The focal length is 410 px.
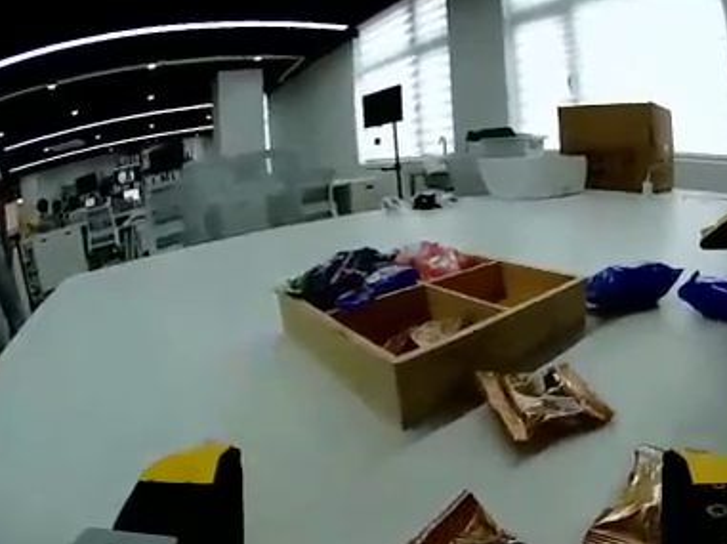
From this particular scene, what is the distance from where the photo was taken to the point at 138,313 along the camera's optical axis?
0.505 m

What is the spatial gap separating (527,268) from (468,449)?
0.711ft

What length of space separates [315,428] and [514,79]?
3.205m

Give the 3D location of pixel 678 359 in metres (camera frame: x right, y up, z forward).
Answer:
(0.236, -0.070, 0.231)

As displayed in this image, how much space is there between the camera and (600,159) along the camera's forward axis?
1.495 meters

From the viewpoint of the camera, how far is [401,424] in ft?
0.749

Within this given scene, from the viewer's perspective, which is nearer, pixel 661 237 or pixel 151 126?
pixel 661 237

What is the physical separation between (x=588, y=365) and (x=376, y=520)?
0.640 ft

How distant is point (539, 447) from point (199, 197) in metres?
1.392

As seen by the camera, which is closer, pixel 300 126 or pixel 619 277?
pixel 619 277

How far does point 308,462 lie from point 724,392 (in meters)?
0.275

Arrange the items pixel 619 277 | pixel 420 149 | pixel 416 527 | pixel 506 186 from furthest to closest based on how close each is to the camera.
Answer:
pixel 420 149
pixel 506 186
pixel 619 277
pixel 416 527

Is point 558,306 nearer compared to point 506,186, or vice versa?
point 558,306

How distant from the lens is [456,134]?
339.1 cm

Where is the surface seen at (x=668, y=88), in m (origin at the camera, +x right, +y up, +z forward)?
(1.791, 1.147, 1.718)

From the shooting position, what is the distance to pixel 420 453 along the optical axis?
0.207 metres

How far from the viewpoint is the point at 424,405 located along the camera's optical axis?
0.765ft

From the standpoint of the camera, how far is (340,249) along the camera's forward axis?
0.759 m

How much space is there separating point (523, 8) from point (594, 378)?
326.3 centimetres

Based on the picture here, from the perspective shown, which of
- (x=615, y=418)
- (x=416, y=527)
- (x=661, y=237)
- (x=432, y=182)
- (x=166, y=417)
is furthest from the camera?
(x=432, y=182)

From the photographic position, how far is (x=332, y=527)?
16.1cm

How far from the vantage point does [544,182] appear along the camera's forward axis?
1275mm

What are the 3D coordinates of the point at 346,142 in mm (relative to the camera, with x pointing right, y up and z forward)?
(-265, 1695, 5101)
